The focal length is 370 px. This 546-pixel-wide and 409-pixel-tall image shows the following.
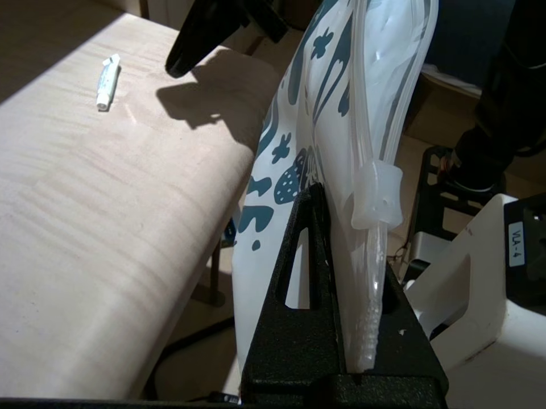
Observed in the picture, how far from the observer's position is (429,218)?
1.874 feet

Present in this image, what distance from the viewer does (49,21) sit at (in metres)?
0.430

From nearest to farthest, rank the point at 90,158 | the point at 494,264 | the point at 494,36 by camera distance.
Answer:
the point at 494,264 < the point at 90,158 < the point at 494,36

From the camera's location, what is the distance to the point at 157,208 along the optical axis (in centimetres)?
30.5

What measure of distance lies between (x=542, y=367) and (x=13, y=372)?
1.112ft

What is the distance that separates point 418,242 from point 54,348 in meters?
0.468

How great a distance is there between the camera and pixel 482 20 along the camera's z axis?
1.027 m

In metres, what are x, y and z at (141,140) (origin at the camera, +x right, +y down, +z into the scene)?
(-0.121, -0.059, 0.348)

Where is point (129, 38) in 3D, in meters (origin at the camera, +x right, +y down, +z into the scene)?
(-0.166, -0.192, 0.438)

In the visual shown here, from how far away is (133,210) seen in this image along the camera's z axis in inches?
11.79

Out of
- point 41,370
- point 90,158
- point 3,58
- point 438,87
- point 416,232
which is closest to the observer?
point 41,370

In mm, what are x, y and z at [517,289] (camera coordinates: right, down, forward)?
(166, 58, 242)

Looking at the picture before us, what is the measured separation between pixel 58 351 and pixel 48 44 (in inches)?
13.15

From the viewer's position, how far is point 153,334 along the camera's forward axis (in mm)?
268

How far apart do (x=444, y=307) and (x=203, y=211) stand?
28.5cm

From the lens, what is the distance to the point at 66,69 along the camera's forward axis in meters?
0.391

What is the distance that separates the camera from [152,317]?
267mm

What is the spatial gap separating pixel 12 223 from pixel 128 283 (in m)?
0.100

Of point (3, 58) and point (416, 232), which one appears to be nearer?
point (3, 58)

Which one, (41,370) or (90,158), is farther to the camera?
(90,158)

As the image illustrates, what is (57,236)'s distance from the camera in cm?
27.6

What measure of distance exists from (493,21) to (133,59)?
104.0 centimetres

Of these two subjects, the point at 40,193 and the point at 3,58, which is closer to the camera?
the point at 40,193
